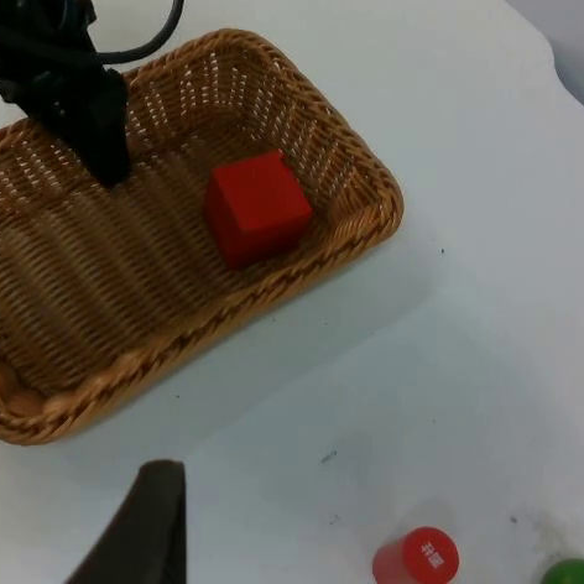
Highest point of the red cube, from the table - 2.7 inches
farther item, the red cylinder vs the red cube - the red cube
